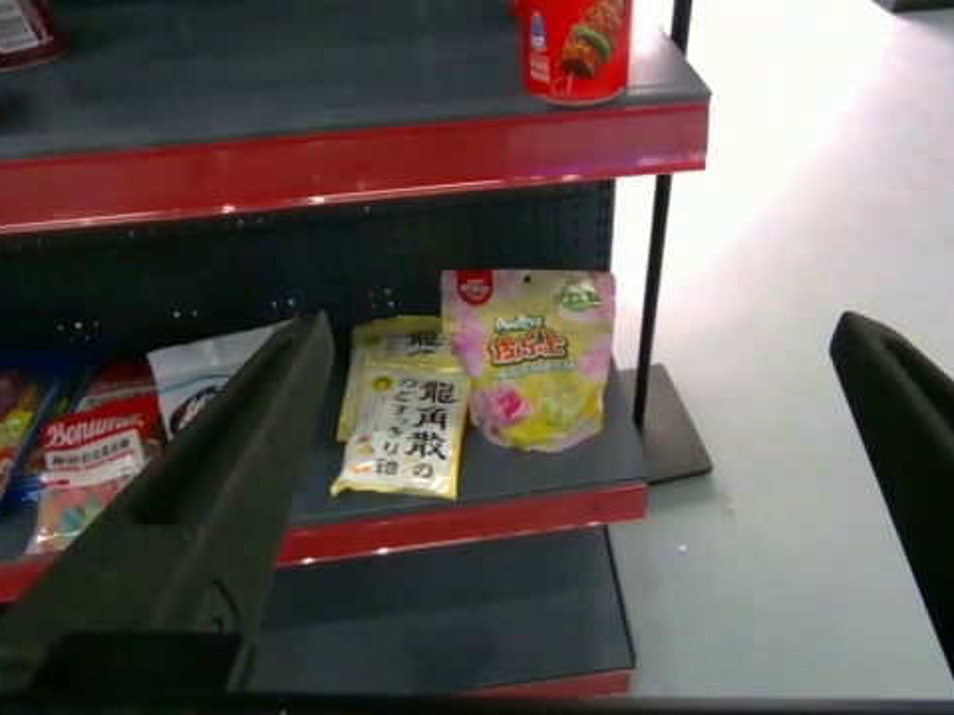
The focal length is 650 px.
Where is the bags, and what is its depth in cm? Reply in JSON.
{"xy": [531, 358], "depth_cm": 65.7}
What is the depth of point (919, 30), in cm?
261.3
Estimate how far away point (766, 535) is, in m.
1.207
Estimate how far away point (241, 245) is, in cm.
76.3
